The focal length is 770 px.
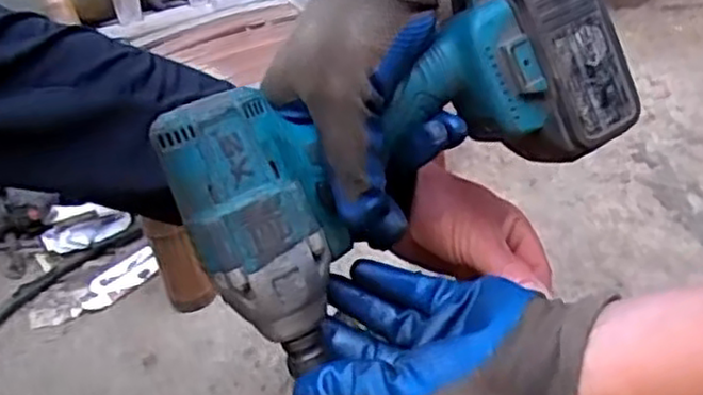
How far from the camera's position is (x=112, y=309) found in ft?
2.858

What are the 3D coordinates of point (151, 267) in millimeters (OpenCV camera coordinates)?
(-220, 78, 906)

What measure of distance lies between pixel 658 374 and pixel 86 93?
325 millimetres

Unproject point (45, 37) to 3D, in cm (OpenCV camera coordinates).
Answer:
(-16.3, -8.7, 44.1)

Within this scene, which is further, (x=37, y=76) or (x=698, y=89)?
(x=698, y=89)

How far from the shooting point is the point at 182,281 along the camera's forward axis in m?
0.835

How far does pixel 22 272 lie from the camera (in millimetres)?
951

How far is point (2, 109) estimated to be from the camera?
1.375ft

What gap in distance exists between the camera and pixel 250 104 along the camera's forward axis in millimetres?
369

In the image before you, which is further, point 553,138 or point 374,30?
point 553,138

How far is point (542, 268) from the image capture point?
1.603ft

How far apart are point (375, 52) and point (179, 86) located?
148 mm

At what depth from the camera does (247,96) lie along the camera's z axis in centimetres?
37.1

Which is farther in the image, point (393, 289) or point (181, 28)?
point (181, 28)

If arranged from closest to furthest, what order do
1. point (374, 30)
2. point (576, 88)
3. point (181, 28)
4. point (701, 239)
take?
point (374, 30), point (576, 88), point (701, 239), point (181, 28)

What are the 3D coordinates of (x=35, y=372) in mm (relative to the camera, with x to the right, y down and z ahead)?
(-314, 176, 835)

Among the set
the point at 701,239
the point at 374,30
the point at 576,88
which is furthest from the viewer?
the point at 701,239

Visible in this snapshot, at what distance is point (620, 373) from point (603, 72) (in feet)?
0.581

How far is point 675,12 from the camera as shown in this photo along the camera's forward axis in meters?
1.197

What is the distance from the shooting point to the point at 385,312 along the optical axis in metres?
0.422

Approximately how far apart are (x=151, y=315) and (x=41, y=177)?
1.435 feet

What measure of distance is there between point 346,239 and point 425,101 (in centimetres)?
8.3

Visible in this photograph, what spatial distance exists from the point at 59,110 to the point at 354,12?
173 mm
